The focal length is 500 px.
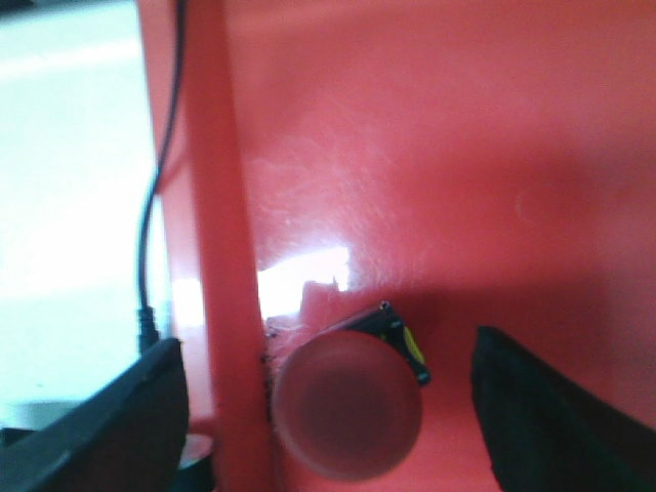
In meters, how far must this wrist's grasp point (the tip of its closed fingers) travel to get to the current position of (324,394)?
0.01

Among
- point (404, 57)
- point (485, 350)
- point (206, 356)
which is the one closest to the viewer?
point (485, 350)

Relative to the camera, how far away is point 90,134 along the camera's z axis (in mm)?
216

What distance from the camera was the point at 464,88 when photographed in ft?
0.64

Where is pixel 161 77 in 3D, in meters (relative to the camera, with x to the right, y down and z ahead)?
(-0.058, -0.056, 0.181)

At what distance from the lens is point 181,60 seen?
0.598 ft

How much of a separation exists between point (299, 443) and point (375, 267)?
8.8 cm

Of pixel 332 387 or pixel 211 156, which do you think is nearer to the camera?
pixel 332 387

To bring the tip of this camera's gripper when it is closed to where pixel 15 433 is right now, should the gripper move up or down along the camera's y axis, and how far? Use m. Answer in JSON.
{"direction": "down", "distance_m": 0.044}

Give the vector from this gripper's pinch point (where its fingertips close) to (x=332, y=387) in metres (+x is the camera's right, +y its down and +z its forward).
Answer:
(-0.001, 0.006, 0.008)

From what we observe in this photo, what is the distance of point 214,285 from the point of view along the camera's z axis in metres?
0.18

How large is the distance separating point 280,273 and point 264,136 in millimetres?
56

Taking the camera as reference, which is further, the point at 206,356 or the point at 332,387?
the point at 206,356

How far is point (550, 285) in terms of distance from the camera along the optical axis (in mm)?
191

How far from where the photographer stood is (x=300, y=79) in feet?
0.67

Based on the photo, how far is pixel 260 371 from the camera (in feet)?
0.67

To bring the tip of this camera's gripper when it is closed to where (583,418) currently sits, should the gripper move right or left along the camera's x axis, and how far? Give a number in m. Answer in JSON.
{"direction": "right", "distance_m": 0.036}

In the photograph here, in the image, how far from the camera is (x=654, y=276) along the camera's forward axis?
0.19 metres

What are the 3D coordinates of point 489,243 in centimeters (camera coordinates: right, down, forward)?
(6.3, 0.4, 19.4)

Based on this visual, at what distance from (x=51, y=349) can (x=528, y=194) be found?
20.7cm

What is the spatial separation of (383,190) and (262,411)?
10.0cm

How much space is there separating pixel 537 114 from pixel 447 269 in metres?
0.07

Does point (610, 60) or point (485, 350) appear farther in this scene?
point (610, 60)

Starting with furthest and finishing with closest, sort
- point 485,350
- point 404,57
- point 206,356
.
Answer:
1. point 404,57
2. point 206,356
3. point 485,350

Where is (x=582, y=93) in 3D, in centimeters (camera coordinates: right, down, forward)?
(9.6, -5.2, 19.0)

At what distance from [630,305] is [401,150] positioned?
0.10m

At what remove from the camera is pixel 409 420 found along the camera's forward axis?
0.12 metres
